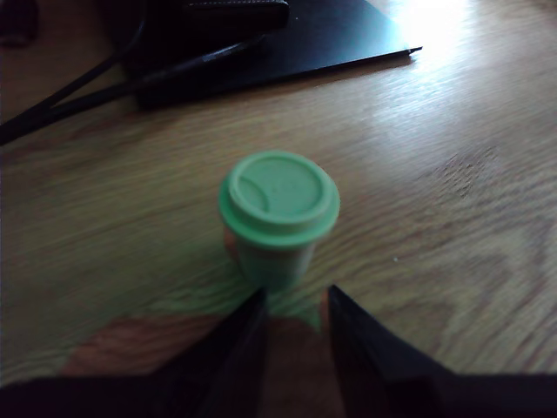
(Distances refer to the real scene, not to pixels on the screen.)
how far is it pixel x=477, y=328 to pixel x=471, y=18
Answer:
26.2 cm
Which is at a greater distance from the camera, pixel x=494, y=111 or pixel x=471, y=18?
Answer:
Pixel x=471, y=18
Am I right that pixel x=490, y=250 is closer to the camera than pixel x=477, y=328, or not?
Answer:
No
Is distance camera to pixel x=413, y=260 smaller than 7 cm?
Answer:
No
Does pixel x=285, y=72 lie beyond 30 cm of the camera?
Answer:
No
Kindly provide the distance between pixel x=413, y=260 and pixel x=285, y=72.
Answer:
12.7 cm
